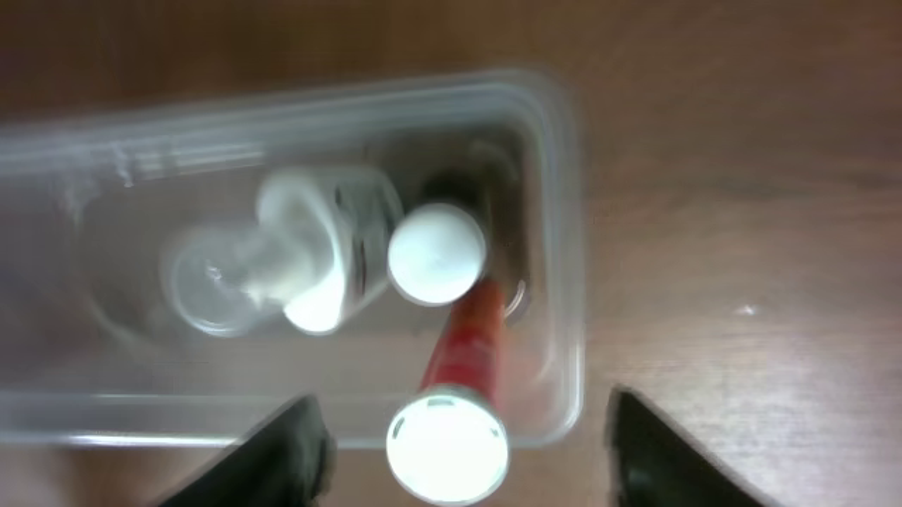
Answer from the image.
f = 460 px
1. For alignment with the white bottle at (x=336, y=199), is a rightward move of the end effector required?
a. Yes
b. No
b. No
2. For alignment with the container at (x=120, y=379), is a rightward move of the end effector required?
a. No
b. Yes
a. No
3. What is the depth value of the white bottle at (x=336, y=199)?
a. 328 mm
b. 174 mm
b. 174 mm
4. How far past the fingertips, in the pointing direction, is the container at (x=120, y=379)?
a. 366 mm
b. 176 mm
b. 176 mm
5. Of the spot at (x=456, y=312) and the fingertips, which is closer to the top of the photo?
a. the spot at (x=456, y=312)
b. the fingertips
a. the spot at (x=456, y=312)
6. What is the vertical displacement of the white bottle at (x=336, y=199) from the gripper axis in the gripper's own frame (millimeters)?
up: 17 mm
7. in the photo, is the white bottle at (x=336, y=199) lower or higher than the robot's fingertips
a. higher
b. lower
a. higher
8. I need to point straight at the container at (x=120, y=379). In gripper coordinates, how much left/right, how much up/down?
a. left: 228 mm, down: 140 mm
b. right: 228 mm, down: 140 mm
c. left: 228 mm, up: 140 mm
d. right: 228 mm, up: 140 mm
a. left: 228 mm, down: 140 mm
